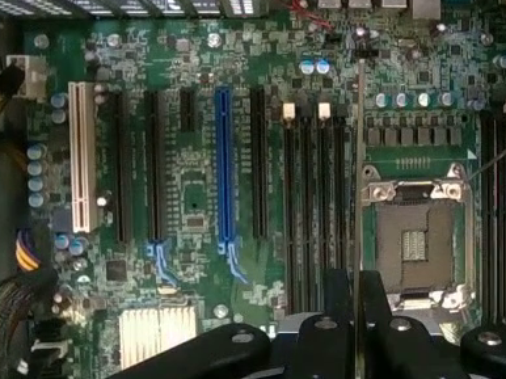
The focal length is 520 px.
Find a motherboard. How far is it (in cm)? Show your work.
Pixel: (195, 197)
Edge pixels: (30, 208), (489, 164)
Apparent span = sqrt((489 - 30)^2 + (208 - 164)^2) = 461 px
Real span ≈ 27.6 cm
Depth = focal length * real span / apparent span = 520 * 27.6 / 461 = 31.1 cm
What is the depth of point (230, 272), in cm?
31.5
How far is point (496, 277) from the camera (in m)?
0.330
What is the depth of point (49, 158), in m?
0.303
